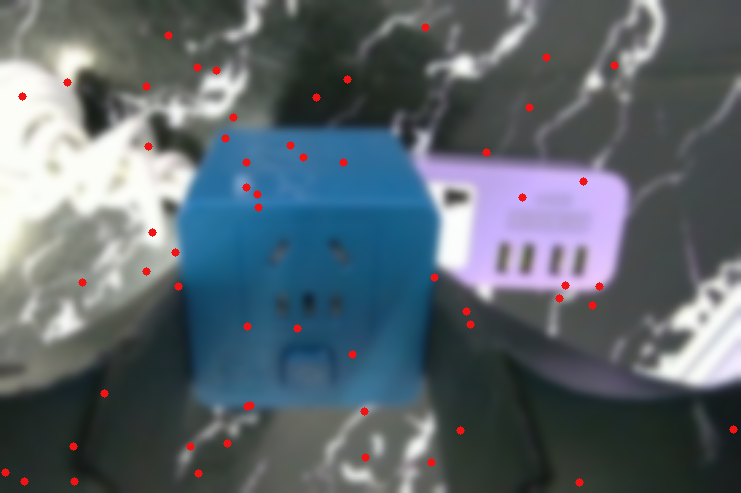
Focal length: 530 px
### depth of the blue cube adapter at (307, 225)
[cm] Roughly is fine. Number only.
12

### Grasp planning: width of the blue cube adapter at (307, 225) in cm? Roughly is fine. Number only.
6

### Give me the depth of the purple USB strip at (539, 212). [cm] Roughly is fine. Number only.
21

